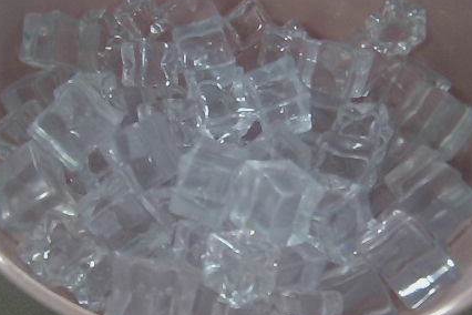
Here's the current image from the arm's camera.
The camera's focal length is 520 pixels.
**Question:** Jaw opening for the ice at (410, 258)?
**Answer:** Around 2.8 centimeters

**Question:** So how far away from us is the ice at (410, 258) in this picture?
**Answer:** Around 16.6 centimeters

